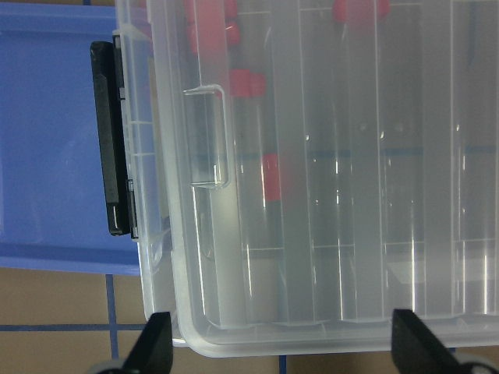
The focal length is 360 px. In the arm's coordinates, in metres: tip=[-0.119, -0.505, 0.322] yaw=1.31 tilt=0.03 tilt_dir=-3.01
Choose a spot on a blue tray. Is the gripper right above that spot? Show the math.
Blue tray: pixel (52, 206)
Where the gripper would land: (265, 209)
Offset right in the image ≈ -0.288 m
Offset up in the image ≈ 0.011 m
Image right, in the arm's axes = (cos(yaw), sin(yaw)) = (cos(1.31), sin(1.31)) = (0.258, 0.966)
Image up, in the arm's axes = (-sin(yaw), cos(yaw)) = (-0.966, 0.258)
Move = offset right × image right + offset up × image up = -0.288 × (0.258, 0.966) + 0.011 × (-0.966, 0.258) = (-0.085, -0.275) m
Goal = tip + move = (-0.119, -0.505) + (-0.085, -0.275) = (-0.204, -0.780) m
Distance to move = √((-0.085)² + (-0.275)²) = 0.288 m
Lined up (within 0.02 m)? 0.288 ≥ 0.02, so no
